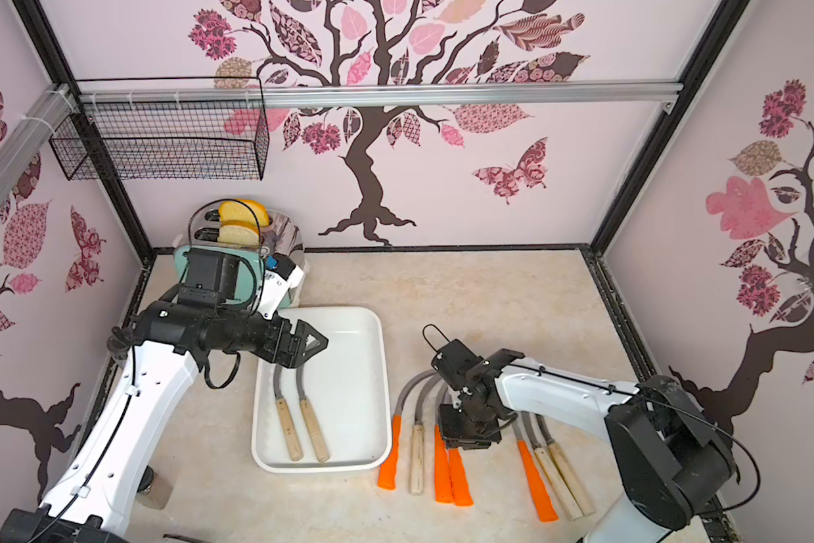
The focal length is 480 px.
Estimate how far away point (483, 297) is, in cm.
114.0
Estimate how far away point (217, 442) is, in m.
0.92
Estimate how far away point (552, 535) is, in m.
0.81
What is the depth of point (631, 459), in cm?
47.7
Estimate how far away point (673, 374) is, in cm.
101.7
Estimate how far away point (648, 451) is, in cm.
46.6
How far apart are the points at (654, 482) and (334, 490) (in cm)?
53.8
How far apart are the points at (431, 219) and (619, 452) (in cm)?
82.4
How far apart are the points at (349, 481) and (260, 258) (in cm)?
45.8
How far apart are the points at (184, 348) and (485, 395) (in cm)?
41.6
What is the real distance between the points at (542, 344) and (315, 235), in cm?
61.6
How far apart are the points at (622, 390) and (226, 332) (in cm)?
46.7
